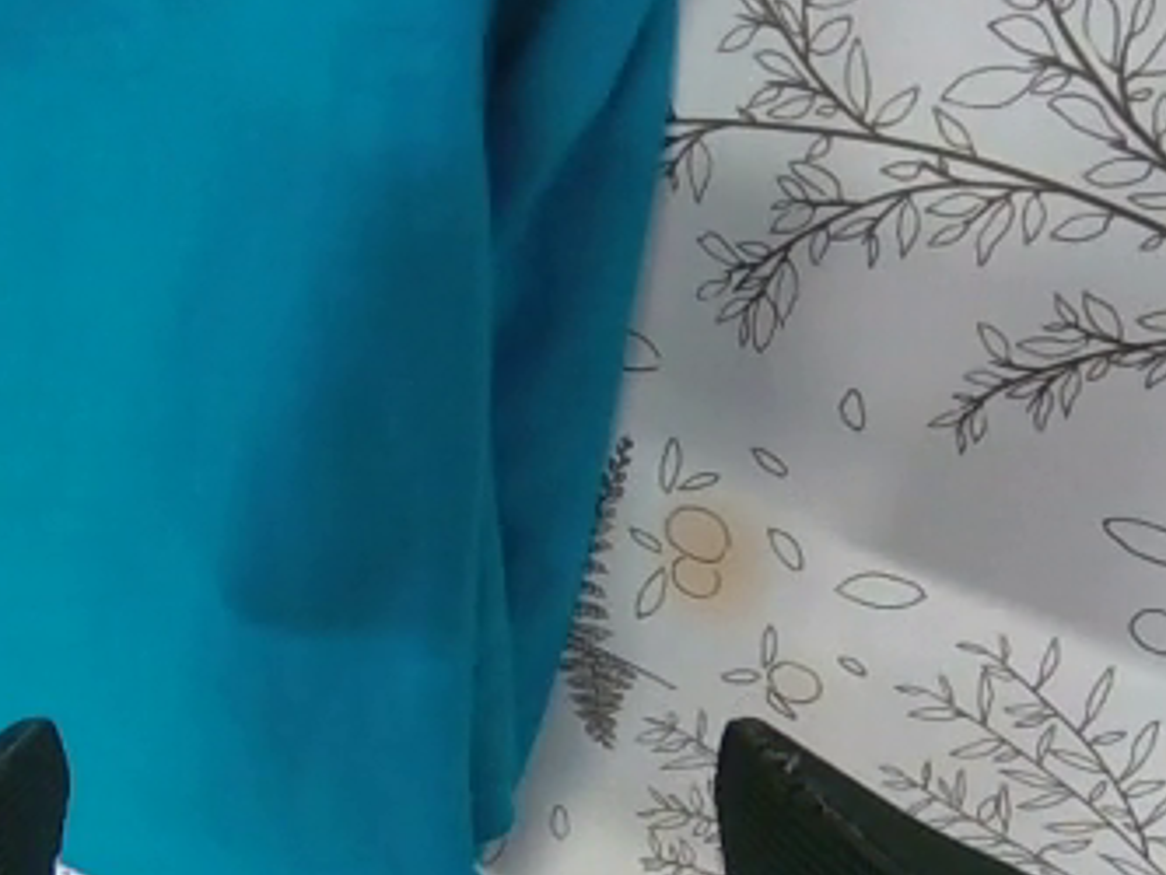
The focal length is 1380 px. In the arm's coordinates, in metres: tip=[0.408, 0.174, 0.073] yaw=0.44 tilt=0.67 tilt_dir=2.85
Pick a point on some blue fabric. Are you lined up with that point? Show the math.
Blue fabric: pixel (75, 152)
Where the gripper would land, going straight down: (530, 616)
Error right in the picture ≈ -0.064 m
Error up in the picture ≈ 0.054 m
Picture right, in the arm's axes = (cos(yaw), sin(yaw)) = (cos(0.44), sin(0.44)) = (0.905, 0.426)
Picture up, in the arm's axes = (-sin(yaw), cos(yaw)) = (-0.426, 0.905)
Move = error right * picture right + error up * picture up = -0.064 * (0.905, 0.426) + 0.054 * (-0.426, 0.905) = (-0.081, 0.022) m
Goal = tip + move = (0.408, 0.174) + (-0.081, 0.022) = (0.327, 0.196) m
Distance to move = sqrt((-0.081)^2 + 0.022^2) = 0.084 m
Lined up (within 0.02 m)? 0.084 >= 0.02, so no
